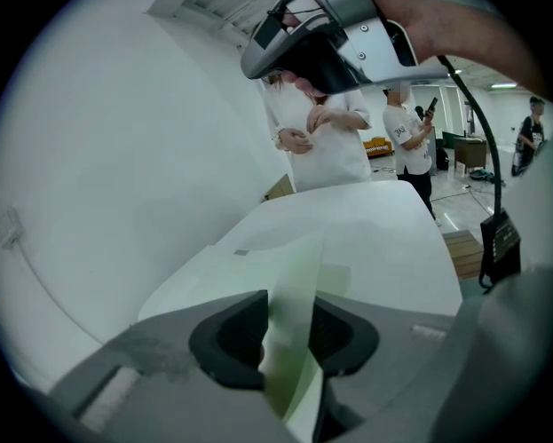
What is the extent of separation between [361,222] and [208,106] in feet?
3.136

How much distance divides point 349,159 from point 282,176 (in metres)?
0.850

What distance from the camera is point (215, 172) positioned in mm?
633

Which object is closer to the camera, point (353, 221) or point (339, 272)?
point (339, 272)

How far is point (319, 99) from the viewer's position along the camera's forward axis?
44.7cm

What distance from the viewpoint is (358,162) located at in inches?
19.22

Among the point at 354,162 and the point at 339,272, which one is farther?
the point at 354,162

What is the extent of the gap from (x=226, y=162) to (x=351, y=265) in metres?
0.770

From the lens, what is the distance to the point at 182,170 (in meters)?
0.487

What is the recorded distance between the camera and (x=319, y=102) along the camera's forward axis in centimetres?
45.0

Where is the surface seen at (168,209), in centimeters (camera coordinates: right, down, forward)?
(-41.1, -4.4, 42.9)

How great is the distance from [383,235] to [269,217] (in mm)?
372

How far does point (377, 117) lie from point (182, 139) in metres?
4.543

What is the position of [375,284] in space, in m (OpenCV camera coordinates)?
(0.135, 0.086, 0.147)

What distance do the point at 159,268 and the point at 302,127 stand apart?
77.2 centimetres

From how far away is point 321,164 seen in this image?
0.529 m

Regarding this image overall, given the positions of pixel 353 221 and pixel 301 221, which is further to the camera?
pixel 301 221

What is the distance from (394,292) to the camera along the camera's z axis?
0.407 feet

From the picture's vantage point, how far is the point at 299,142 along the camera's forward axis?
428 mm

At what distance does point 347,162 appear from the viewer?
0.493 meters

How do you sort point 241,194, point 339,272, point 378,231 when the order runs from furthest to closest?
point 241,194 > point 378,231 > point 339,272

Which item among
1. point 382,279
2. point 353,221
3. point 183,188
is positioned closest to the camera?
point 382,279

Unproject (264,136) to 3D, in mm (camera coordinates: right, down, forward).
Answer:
(-112, -762, 1076)
